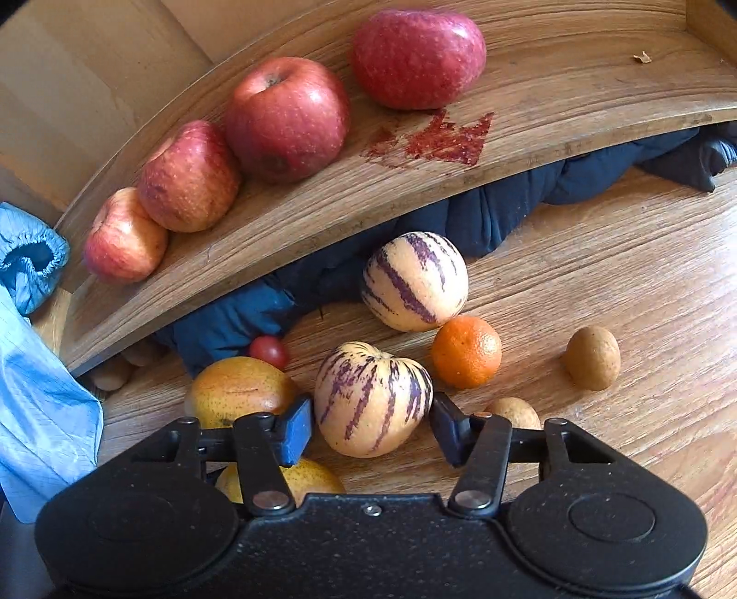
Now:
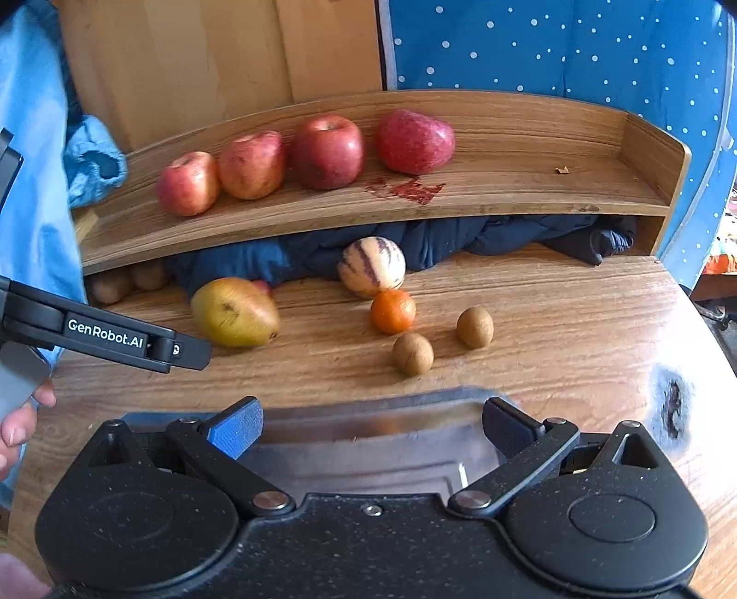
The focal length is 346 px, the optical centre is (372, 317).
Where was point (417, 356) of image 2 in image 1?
hidden
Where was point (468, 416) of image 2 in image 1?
hidden
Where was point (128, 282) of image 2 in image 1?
[123, 364]
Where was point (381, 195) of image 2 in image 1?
[394, 162]
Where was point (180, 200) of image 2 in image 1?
[117, 274]
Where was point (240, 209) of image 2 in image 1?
[197, 248]
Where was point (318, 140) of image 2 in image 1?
[257, 113]
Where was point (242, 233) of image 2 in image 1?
[208, 292]
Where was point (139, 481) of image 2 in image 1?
on the gripper
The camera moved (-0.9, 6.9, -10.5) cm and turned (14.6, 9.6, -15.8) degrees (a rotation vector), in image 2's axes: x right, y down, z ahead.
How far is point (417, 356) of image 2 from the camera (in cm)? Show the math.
Match in image 1: hidden, so can't triangulate
Depth ≈ 21.8 cm
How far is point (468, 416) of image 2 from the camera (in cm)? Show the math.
Match in image 1: hidden, so can't triangulate
Depth ≈ 20.1 cm
